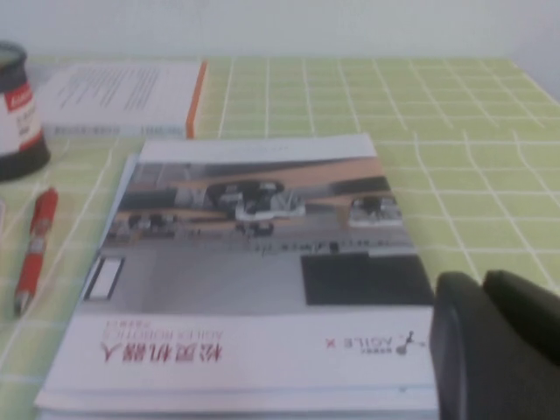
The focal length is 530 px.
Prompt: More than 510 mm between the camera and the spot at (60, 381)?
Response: no

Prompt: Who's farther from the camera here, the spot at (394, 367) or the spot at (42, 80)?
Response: It would be the spot at (42, 80).

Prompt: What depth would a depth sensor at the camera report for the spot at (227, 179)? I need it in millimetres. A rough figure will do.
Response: Approximately 433 mm.

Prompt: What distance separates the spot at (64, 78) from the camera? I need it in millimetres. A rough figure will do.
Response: It's roughly 618 mm from the lens.

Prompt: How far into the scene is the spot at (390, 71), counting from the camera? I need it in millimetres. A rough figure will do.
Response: It's about 681 mm away.

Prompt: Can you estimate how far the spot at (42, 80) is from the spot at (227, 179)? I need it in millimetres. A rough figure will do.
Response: Best guess: 321 mm.

